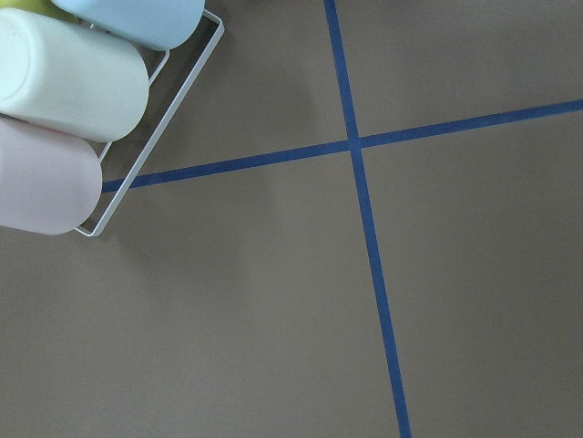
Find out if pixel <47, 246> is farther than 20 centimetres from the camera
Yes.
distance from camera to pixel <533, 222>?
38.1 centimetres.
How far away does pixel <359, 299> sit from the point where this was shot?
38.4 centimetres.
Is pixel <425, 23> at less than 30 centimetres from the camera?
No.
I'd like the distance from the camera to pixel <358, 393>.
38.3 centimetres.
